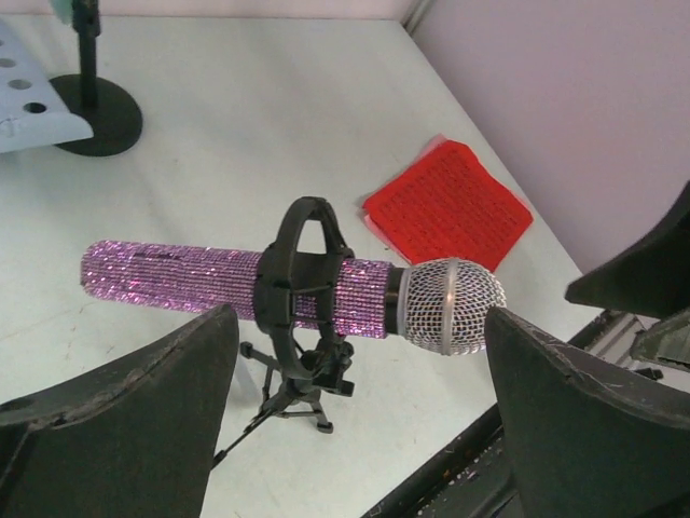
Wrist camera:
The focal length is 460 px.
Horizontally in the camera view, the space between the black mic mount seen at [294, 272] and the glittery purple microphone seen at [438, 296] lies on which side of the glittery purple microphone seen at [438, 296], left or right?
Left.
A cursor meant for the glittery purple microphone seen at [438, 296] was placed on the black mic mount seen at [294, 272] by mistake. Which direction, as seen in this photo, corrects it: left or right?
Right.
